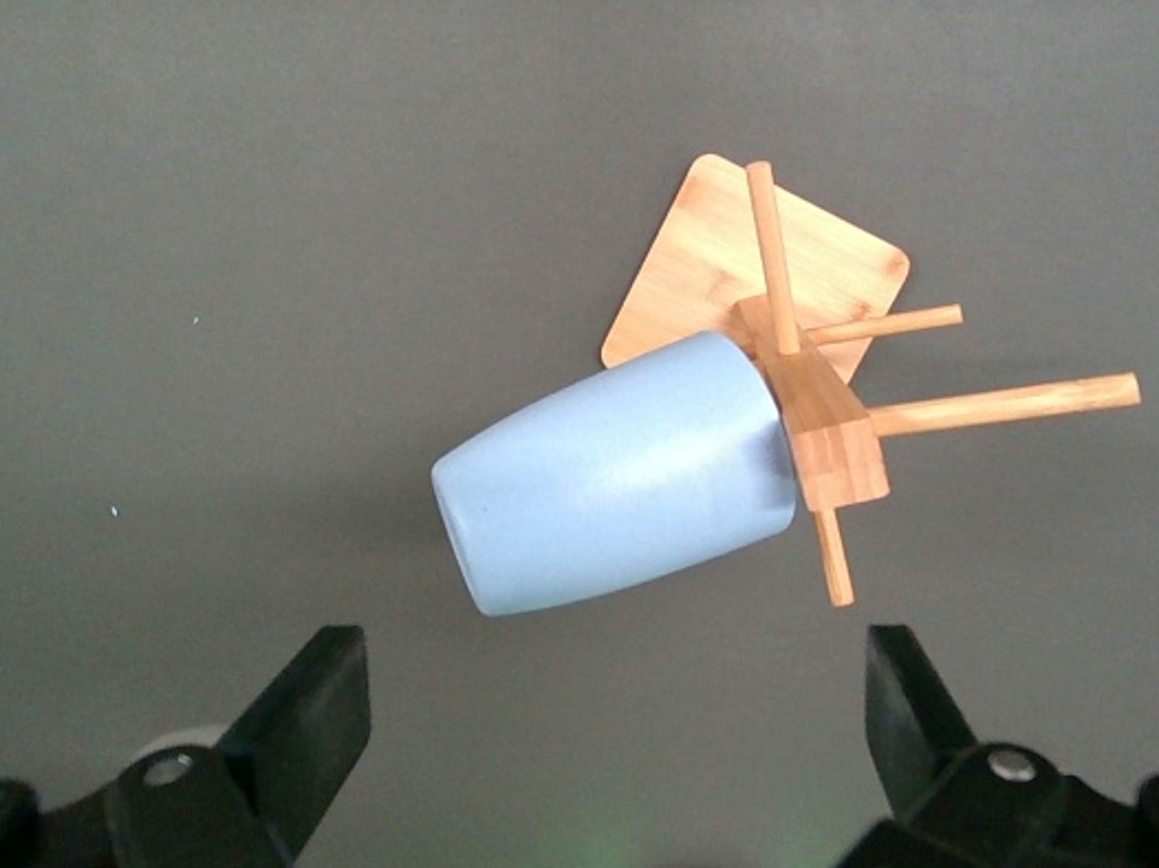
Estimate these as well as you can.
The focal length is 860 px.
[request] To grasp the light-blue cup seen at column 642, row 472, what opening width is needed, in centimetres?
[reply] 7.0 cm
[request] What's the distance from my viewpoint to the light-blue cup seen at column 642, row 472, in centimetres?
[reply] 27.2 cm
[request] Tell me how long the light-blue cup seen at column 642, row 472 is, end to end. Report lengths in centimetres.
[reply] 11.4 cm
